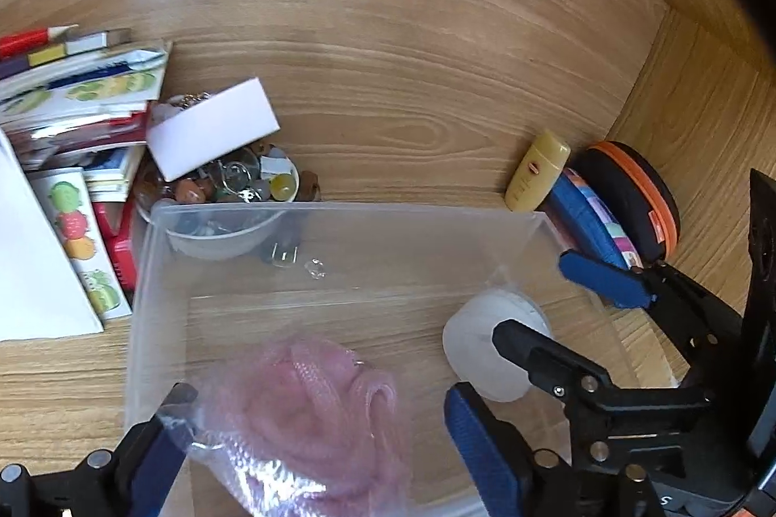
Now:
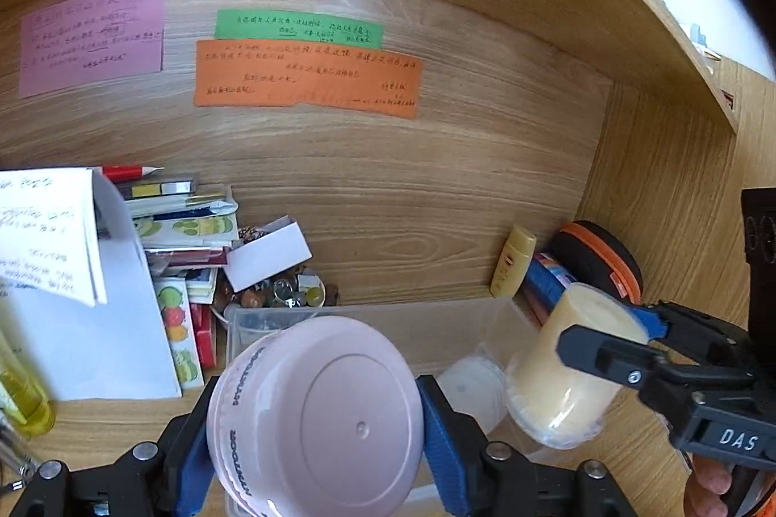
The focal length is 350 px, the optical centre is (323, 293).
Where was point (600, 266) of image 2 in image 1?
[638, 200]
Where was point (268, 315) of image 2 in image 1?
[213, 214]
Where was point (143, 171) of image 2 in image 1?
[50, 34]
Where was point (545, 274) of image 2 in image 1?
[575, 194]
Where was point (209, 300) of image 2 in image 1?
[121, 196]
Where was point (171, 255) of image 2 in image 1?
[60, 135]
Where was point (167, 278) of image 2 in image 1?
[59, 170]
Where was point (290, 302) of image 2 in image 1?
[246, 194]
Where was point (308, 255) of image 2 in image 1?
[275, 127]
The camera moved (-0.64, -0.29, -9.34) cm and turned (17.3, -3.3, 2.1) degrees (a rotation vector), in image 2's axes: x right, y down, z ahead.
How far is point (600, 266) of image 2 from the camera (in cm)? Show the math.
Match in image 1: (638, 200)
Lens distortion: too large to triangulate
Depth ≈ 33.8 cm
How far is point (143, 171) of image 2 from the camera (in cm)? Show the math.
Match in image 1: (50, 34)
Lens distortion: too large to triangulate
Depth ≈ 25.3 cm
